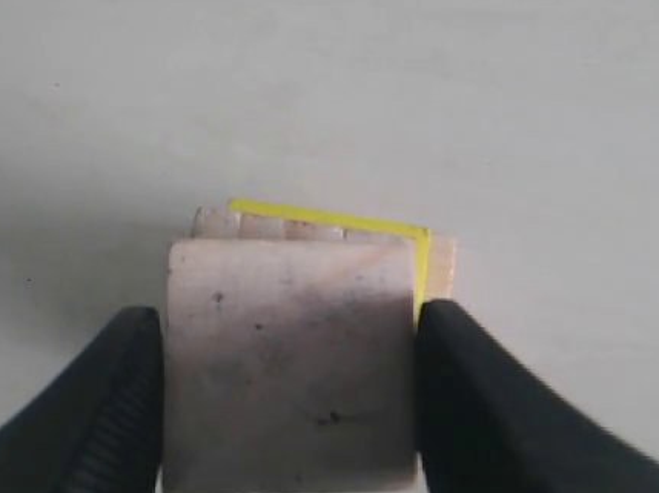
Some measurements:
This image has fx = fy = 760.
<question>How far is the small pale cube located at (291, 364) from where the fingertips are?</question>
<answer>I'd put it at 0.4 cm.</answer>
